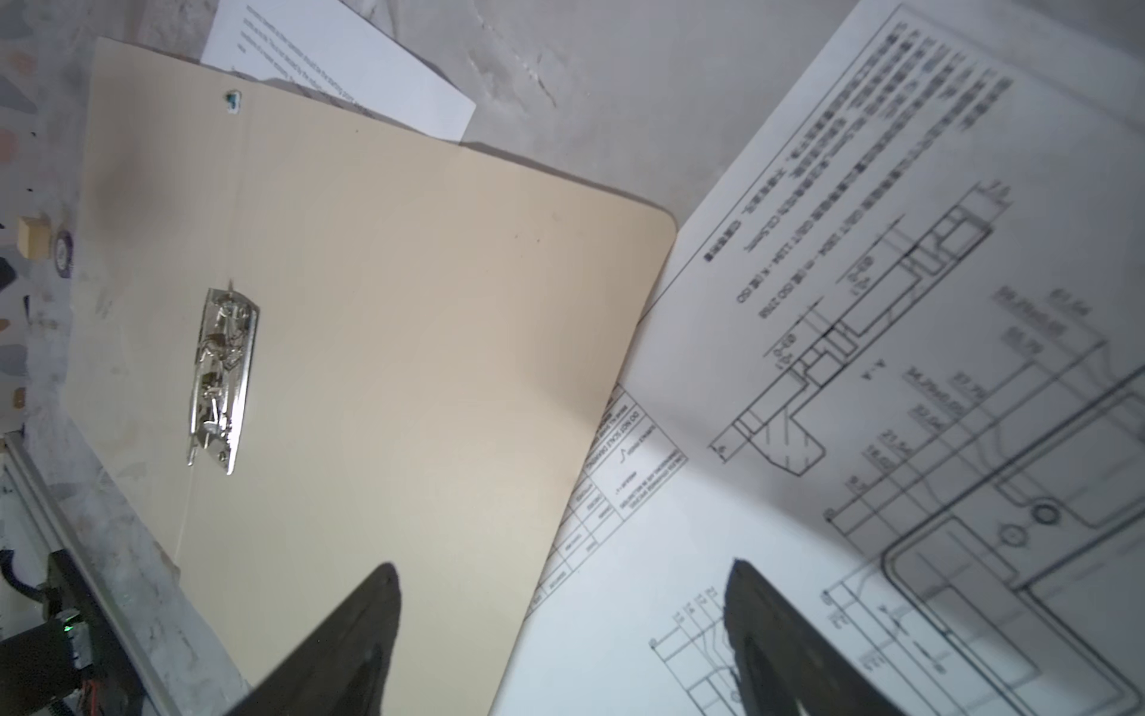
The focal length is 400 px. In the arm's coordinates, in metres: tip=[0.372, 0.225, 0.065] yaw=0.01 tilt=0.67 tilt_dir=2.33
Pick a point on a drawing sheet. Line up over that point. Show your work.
Drawing sheet: pixel (867, 373)
Going straight down, the gripper lands at: (624, 517)
Gap right in the image ≈ 0.065 m
Gap up in the image ≈ 0.045 m
Image right, in the arm's axes = (cos(yaw), sin(yaw)) = (cos(0.01), sin(0.01)) = (1.000, 0.010)
Image up, in the arm's axes = (-sin(yaw), cos(yaw)) = (-0.010, 1.000)
Move = gap right × image right + gap up × image up = 0.065 × (1.000, 0.010) + 0.045 × (-0.010, 1.000) = (0.065, 0.046) m
Target = tip + move = (0.372, 0.225) + (0.065, 0.046) = (0.437, 0.271) m
Length of the move = √(0.065² + 0.046²) = 0.080 m
Lined up before moving (within 0.02 m)? 0.080 ≥ 0.02, so no
